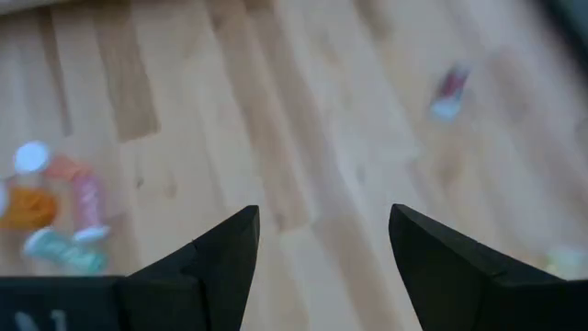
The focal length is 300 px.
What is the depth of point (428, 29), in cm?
37.3
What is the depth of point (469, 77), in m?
0.358
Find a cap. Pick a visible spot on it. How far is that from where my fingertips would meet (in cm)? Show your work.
Where the fingertips would meet: at (325, 217), depth ≈ 10.9 cm
Cap: at (33, 153), depth ≈ 24.7 cm
Forward = object depth - fingertip depth = 24.7 - 10.9 = 13.8 cm
Right of the fingertips ≈ -23.3 cm
Down from the fingertips ≈ -3.1 cm
Total distance = sqrt(forward^2 + right^2 + down^2) = sqrt(13.8^2 + (-23.3)^2 + (-3.1)^2) = 27.3 cm
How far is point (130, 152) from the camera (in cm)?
31.5
